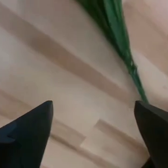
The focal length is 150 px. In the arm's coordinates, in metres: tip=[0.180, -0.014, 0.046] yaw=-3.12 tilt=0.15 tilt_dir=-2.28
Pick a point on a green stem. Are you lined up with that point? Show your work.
Green stem: at (122, 38)
Spot straight below the gripper: (86, 84)
Error right in the picture ≈ 0.038 m
Error up in the picture ≈ 0.051 m
Picture right, in the arm's axes = (cos(yaw), sin(yaw)) = (cos(-3.12), sin(-3.12)) = (-1.000, -0.022)
Picture up, in the arm's axes = (-sin(yaw), cos(yaw)) = (0.022, -1.000)
Move = error right × picture right + error up × picture up = 0.038 × (-1.000, -0.022) + 0.051 × (0.022, -1.000) = (-0.037, -0.052) m
Target = tip + move = (0.180, -0.014) + (-0.037, -0.052) = (0.143, -0.066) m
Distance to move = √((-0.037)² + (-0.052)²) = 0.064 m
Lined up (within 0.02 m)? 0.064 ≥ 0.02, so no
